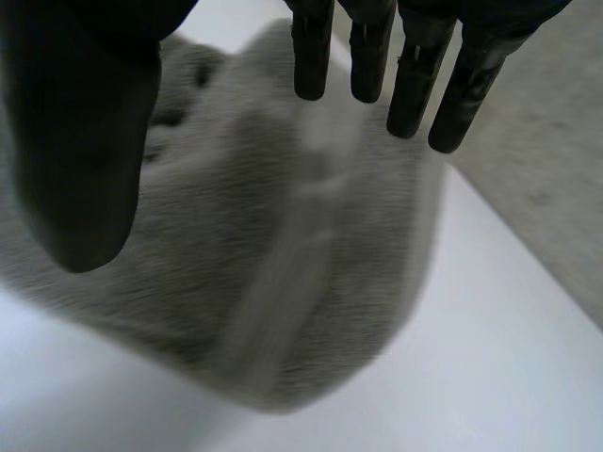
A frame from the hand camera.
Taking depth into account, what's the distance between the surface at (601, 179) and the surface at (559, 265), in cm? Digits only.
15.2
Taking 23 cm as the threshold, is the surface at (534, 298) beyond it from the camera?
yes
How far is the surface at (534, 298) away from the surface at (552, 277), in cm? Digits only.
12.2
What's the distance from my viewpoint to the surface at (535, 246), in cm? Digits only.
64.4
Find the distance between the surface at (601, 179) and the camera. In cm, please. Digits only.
57.3
